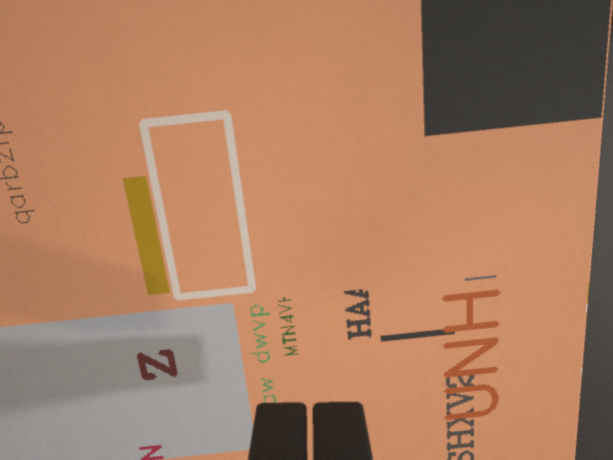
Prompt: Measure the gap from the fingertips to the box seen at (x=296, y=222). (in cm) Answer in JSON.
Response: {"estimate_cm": 4.2}

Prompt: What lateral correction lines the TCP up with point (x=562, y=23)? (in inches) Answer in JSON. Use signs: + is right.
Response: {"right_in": 2.0}

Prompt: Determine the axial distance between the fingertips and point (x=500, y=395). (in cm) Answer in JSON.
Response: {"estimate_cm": 2.9}

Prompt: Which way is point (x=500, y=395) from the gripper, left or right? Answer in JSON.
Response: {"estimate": "right"}

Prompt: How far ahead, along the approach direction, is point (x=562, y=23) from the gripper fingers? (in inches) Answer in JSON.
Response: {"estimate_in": 1.2}

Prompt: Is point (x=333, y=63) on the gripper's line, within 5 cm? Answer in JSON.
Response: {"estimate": false}

